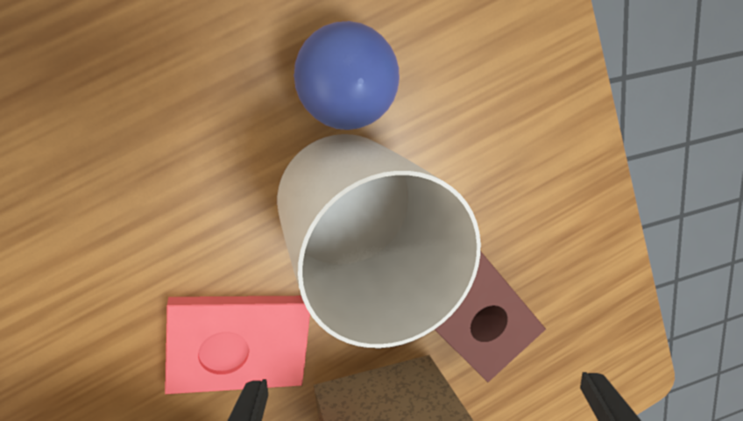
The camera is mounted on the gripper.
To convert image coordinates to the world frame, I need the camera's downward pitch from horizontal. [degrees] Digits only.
65
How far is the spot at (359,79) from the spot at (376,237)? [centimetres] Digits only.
8.7
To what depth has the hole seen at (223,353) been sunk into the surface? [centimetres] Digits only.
0.3
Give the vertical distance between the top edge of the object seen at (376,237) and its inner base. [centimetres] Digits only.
6.8
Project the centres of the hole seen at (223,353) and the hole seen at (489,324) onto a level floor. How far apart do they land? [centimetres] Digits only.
13.2
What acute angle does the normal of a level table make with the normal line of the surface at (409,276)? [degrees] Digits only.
89
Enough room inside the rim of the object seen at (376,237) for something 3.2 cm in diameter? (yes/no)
Yes
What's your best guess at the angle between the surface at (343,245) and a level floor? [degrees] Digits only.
0
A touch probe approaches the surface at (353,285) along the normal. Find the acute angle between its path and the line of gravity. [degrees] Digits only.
88
